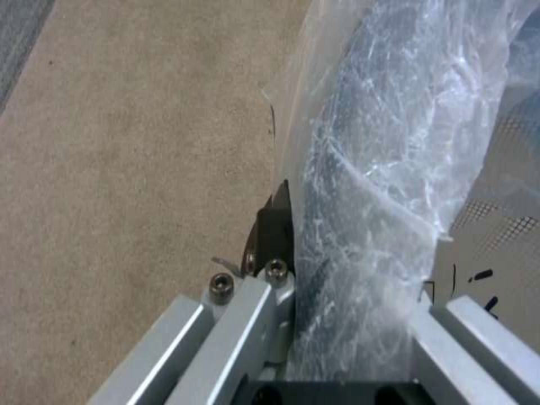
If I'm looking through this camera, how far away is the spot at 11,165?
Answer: Around 17.1 inches.
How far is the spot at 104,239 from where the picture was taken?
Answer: Around 16.4 inches.
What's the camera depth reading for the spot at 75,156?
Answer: Around 17.7 inches.
